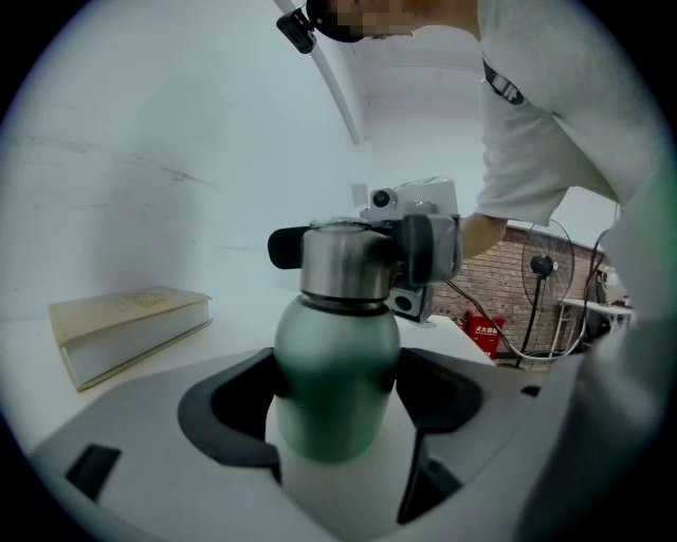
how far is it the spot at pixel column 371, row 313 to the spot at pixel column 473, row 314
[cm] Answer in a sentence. I'd say 187.8 centimetres.
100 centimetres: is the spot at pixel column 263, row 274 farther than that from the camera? no
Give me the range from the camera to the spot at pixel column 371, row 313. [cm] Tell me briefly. 9.0 centimetres.
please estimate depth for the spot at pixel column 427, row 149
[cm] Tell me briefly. About 138.9 centimetres.
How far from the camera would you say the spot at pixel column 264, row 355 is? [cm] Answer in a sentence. I'd say 9.1 centimetres.
